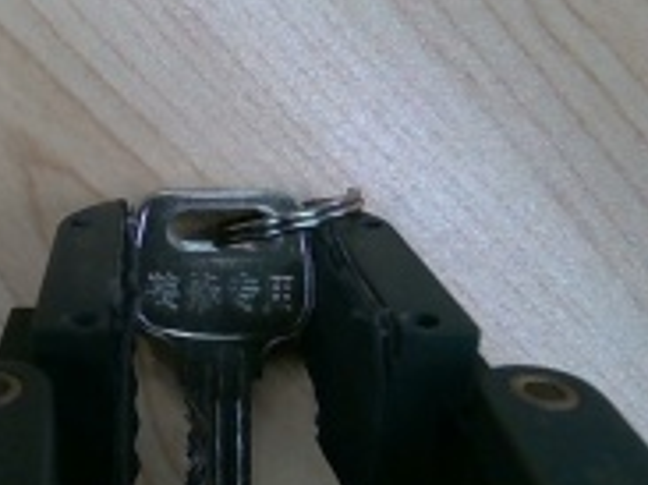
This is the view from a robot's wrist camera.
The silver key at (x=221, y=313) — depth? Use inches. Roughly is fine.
Depth: 3 inches.
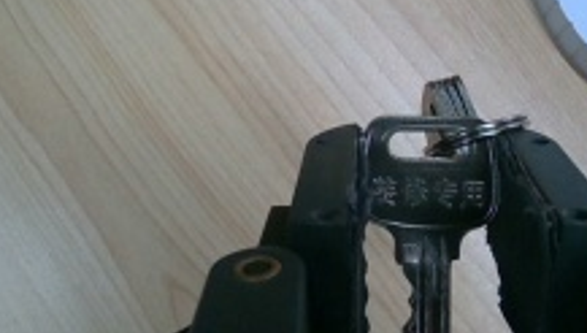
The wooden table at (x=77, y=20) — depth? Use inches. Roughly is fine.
Depth: 10 inches.
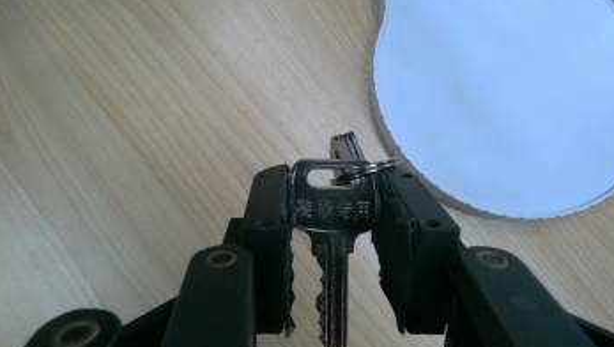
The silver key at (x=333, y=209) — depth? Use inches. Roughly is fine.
Depth: 3 inches.
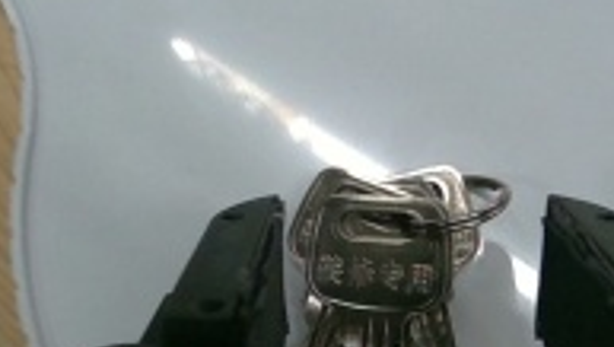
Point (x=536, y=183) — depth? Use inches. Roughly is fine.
Depth: 5 inches.
